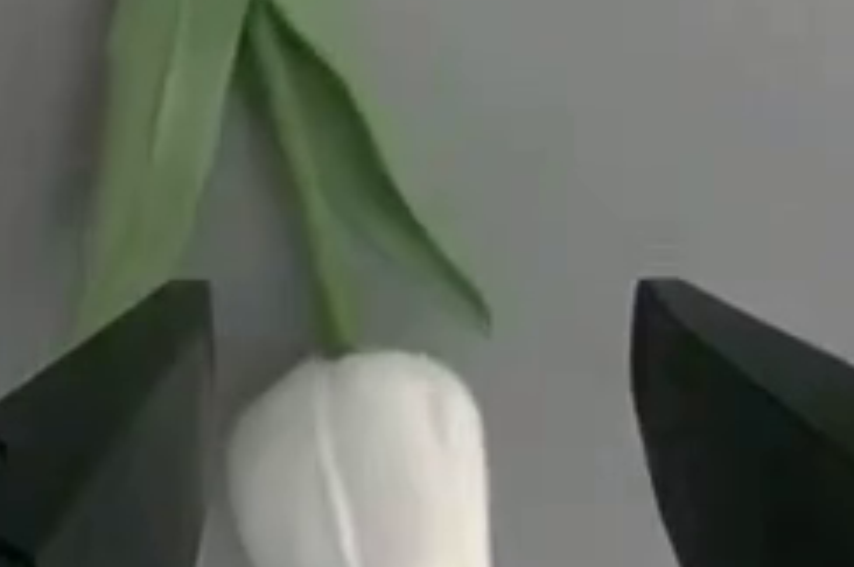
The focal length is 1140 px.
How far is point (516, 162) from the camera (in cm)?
16.3
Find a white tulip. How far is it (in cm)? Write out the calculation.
Location: (369, 519)
Edge pixels: (247, 555), (489, 518)
Apparent size = √((489 - 247)² + (555 - 518)²) = 245 px
Real size ≈ 3.2 cm
Distance = focal length × real size / apparent size = 1140 × 3.2 / 245 = 14.9 cm
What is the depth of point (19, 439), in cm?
7.1
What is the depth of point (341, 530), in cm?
13.9
